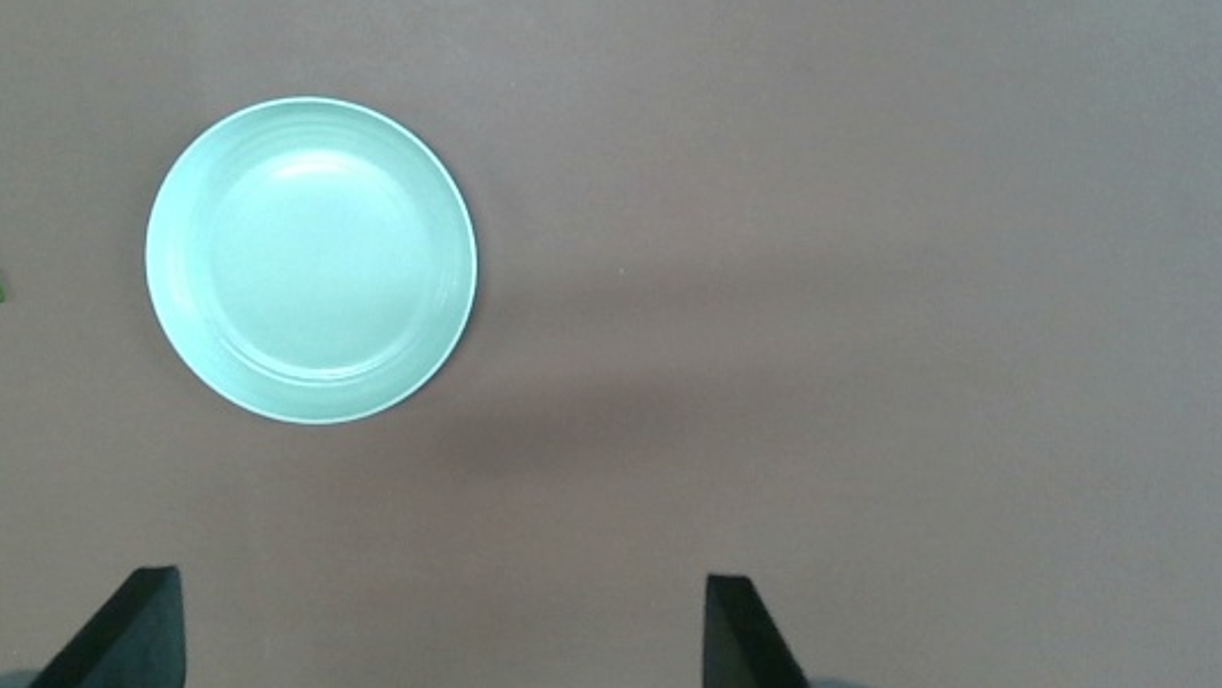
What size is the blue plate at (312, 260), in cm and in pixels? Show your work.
Real size ≈ 19.8 cm
Edge pixels: (147, 261), (475, 261)
Size in pixels = 475 - 147 = 328 px
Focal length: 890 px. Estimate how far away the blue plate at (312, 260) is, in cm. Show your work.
Depth = focal length × real size / size in pixels = 890 × 19.8 / 328 = 53.7 cm
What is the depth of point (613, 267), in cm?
55.9
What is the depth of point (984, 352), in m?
0.57
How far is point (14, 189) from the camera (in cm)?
55.0
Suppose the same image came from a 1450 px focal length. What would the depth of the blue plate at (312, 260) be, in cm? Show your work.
Depth = focal length × real size / size in pixels = 1450 × 19.8 / 328 = 87.5 cm
